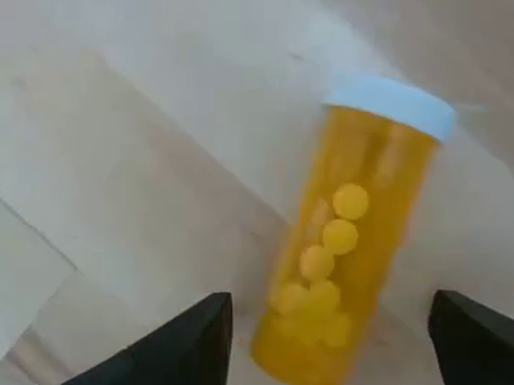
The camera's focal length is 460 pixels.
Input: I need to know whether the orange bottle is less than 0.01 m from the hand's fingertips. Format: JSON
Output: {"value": false}
